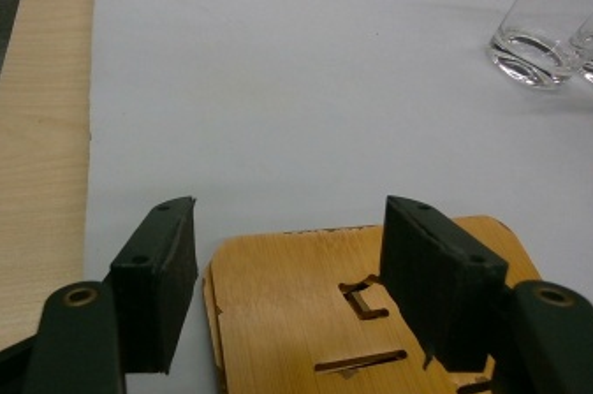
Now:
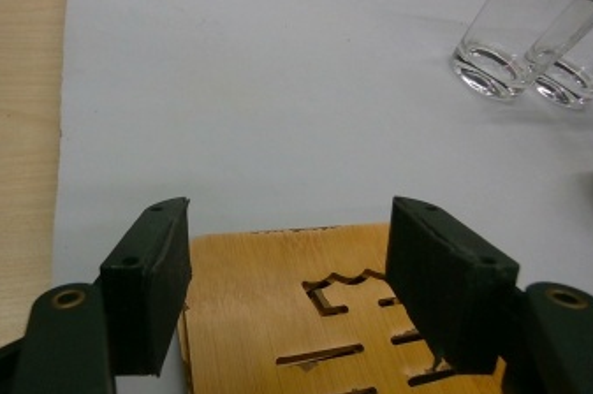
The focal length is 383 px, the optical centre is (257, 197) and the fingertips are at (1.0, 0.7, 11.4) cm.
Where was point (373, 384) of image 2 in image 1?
[419, 393]
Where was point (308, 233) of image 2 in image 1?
[344, 232]
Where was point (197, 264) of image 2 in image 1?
[229, 266]
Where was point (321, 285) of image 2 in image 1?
[358, 287]
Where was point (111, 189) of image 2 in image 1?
[140, 191]
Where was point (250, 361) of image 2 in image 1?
[287, 367]
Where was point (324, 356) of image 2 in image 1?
[364, 363]
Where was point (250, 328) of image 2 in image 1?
[286, 332]
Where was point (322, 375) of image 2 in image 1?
[364, 383]
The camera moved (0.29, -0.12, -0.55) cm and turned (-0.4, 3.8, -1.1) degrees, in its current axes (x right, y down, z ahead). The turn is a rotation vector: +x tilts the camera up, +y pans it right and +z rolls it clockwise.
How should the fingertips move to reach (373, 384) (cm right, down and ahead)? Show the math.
Same point in image 1: (419, 393)
Lens distortion: small
Corrected for the turn = (419, 393) rotated by (0.4, -3.8, 1.1) degrees = (386, 388)
Disparity in x = 386 - 373 = 13 px
Pixels from centre = 386 - 257 = 129 px
Depth = (focal length · move right - pixels from centre · move ahead) / disparity = (383 · 0.29 - 129 · (-0.55)) / 13 = (111.07 - (-70.95)) / 13 = 182.02 / 13 = 14.0 cm
Right of the camera = (x - centre x) · depth / focal length = (373 - 257) · 14.0 / 383 = 4.2 cm
Down from the camera = (y - centre y) · depth / focal length = (384 - 197) · 14.0 / 383 = 6.8 cm
From the fingertips = (right, down, depth) - fingertips = (4.2, 6.8, 14.0) - (1.0, 0.7, 11.4) = (3.2, 6.1, 2.6) cm
Between the fingers? no
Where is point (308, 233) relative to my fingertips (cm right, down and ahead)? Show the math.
Same point in image 1: (344, 232)
Lens distortion: small
Corrected for the turn = (344, 232) rotated by (0.4, -3.8, 1.1) degrees = (317, 230)
Disparity in x = 317 - 308 = 9 px, too small to triangulate
Estimated depth ≈ 16.9 cm
Right of the camera = (x - centre x) · depth / focal length = (308 - 257) · 16.9 / 383 = 2.3 cm
Down from the camera = (y - centre y) · depth / focal length = (233 - 197) · 16.9 / 383 = 1.6 cm
From the fingertips = (right, down, depth) - fingertips = (2.3, 1.6, 16.9) - (1.0, 0.7, 11.4) = (1.3, 0.9, 5.5) cm
Between the fingers? no
